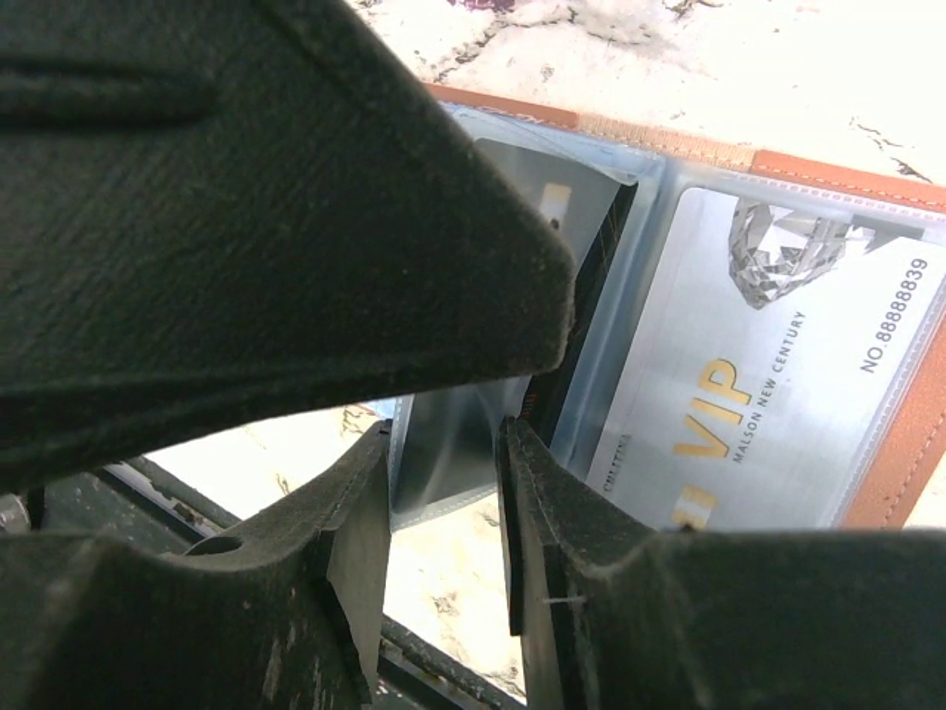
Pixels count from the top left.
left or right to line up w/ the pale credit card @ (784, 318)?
right
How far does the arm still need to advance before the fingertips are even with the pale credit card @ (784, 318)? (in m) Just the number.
0.012
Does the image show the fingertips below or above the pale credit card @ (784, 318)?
below
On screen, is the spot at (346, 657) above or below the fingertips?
below
